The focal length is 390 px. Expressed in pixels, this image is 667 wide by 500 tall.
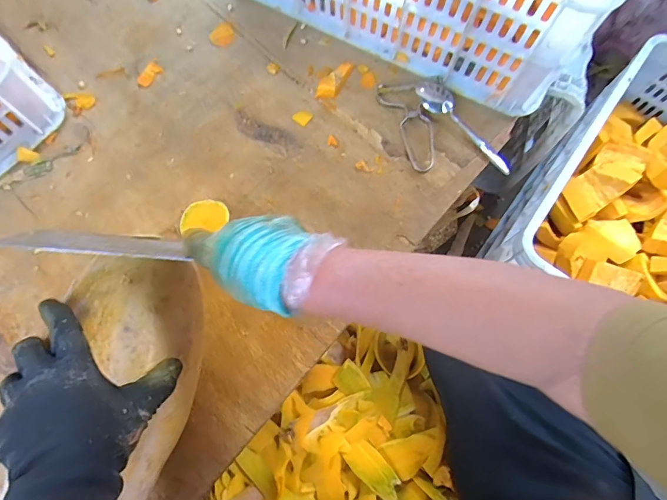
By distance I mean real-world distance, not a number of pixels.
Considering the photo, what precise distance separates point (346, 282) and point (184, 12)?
0.499 meters

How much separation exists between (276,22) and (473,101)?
0.293 metres

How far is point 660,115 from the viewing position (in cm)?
68.6

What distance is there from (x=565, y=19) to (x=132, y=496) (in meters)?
0.578

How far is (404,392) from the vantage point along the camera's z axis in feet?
1.647

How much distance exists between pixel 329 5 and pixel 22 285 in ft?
1.667

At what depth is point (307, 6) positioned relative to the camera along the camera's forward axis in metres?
0.534

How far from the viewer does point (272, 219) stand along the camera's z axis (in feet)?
1.095

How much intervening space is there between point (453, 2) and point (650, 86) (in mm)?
444

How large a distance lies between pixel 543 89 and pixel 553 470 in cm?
42.6

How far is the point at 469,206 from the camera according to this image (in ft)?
2.044

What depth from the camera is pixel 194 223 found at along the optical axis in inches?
18.77

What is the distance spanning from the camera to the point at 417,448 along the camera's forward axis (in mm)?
462

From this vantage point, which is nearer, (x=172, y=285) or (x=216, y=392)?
(x=172, y=285)

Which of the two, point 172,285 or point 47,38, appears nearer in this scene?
point 172,285

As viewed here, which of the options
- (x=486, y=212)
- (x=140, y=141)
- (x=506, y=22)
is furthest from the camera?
(x=486, y=212)

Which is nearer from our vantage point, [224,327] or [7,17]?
[224,327]

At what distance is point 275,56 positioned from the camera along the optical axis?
54.3 centimetres

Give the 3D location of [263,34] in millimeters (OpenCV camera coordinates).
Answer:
(-98, -299, 548)

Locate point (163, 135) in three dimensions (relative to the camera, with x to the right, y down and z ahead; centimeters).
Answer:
(-22.2, -15.0, 51.6)

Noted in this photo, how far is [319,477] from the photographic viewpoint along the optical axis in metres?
0.463

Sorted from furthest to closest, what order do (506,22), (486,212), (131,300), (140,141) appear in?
(486,212)
(140,141)
(506,22)
(131,300)

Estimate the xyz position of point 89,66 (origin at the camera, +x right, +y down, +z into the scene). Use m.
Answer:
(-0.329, -0.247, 0.531)
